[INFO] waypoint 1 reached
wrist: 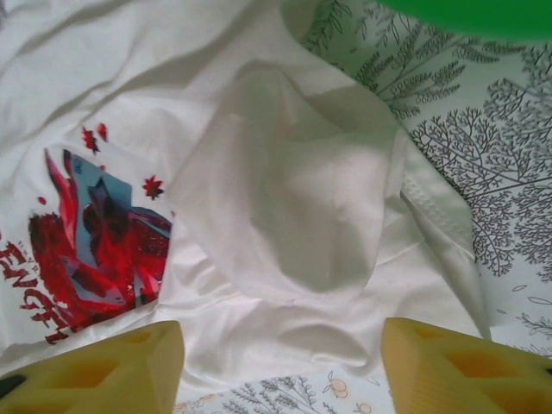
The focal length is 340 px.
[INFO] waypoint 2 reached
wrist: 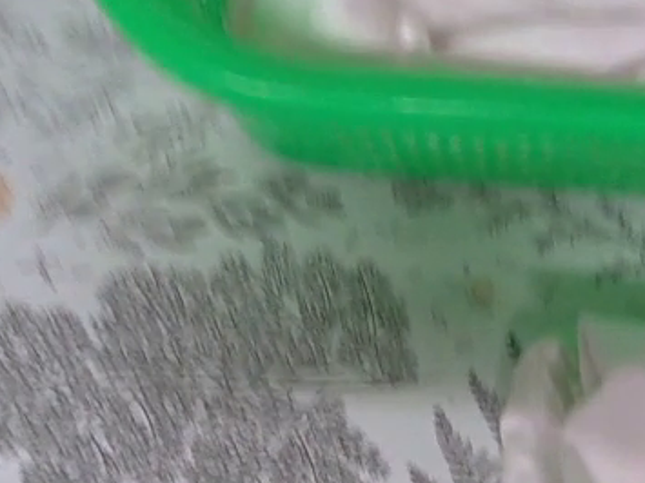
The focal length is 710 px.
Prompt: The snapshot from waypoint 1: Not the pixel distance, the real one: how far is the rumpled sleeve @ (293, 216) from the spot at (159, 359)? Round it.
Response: Just about 3 in.

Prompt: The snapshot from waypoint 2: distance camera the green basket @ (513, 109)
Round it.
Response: Somewhere near 6 in.

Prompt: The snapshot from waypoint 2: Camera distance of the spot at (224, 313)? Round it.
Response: I'd estimate 10 in.

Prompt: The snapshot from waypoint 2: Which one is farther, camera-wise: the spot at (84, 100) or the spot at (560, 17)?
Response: The farther one is the spot at (84, 100).

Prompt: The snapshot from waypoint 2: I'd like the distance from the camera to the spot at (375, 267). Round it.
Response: 10 in, roughly.

